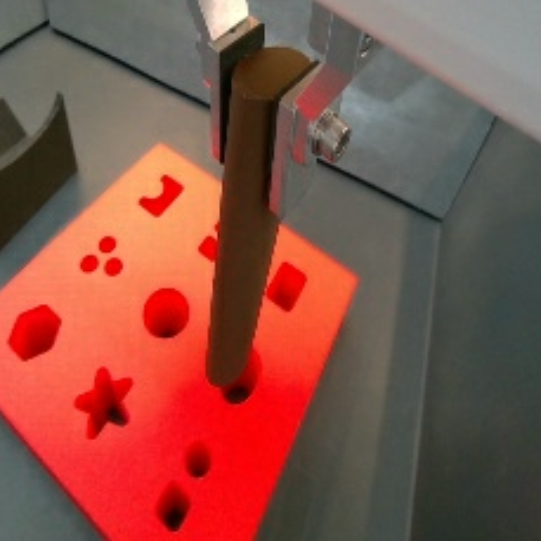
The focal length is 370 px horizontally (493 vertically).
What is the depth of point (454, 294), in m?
0.35
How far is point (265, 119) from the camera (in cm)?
12.2
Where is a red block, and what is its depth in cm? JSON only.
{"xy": [109, 390], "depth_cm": 27.1}
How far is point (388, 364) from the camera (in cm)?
33.9
